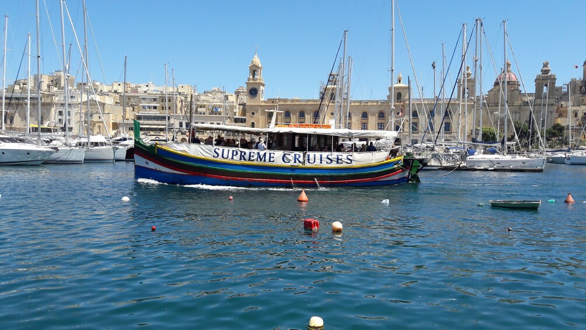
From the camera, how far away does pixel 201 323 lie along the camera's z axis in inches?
297

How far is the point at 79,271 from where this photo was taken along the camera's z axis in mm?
10031

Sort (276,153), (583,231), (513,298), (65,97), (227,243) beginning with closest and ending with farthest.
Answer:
(513,298)
(227,243)
(583,231)
(276,153)
(65,97)

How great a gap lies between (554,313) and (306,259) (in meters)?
4.91

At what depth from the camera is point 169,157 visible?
24188 millimetres

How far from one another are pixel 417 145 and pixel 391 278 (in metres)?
34.8

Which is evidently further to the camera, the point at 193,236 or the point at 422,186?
the point at 422,186

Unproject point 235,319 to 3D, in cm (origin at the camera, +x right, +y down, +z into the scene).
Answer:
(-85, 229, 773)

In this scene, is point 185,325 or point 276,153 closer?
point 185,325

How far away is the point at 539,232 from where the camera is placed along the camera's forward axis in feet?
49.7

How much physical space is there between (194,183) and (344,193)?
7.04 meters

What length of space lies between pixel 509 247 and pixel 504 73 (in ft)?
132

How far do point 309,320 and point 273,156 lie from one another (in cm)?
1712

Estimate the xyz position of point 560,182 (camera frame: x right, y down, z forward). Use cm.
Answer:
(1737, 114, 3375)

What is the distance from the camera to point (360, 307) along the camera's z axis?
8.28 meters

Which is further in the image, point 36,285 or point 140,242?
point 140,242

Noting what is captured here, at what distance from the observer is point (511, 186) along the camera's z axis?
1191 inches

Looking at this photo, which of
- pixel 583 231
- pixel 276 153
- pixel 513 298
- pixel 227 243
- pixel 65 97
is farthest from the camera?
pixel 65 97

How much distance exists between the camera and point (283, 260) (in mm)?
11125

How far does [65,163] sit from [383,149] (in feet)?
92.3

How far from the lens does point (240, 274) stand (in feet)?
32.8

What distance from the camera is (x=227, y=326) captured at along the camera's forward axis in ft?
24.5

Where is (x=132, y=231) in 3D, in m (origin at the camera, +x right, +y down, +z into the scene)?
(-4.32, 1.79, 13.98)
